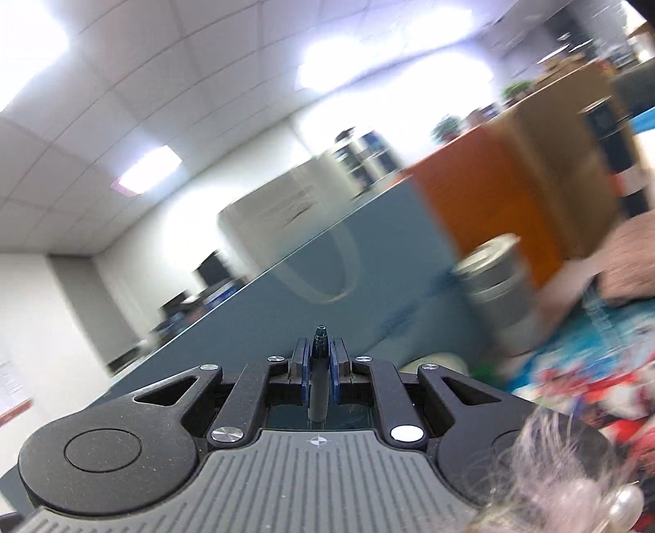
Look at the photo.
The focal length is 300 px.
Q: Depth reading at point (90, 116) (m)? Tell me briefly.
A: The depth is 1.53 metres.
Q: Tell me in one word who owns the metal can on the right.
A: Unknown
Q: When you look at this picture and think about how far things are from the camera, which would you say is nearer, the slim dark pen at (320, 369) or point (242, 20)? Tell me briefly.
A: That's the slim dark pen at (320, 369).
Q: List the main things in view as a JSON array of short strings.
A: ["black and grey gripper", "dark pen-like object", "blue-grey panel", "metal can", "orange-brown panel", "cardboard-coloured panel", "dark tube with a pale band", "green plants", "colourful patterned material", "wispy pale fibres", "white paper bag", "ceiling lights"]
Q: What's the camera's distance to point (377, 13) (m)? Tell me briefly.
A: About 2.35 metres.
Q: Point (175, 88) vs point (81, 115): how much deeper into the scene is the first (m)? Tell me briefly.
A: The gap is 0.52 metres.
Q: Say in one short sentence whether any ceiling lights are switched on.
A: Yes, several ceiling lights are on.
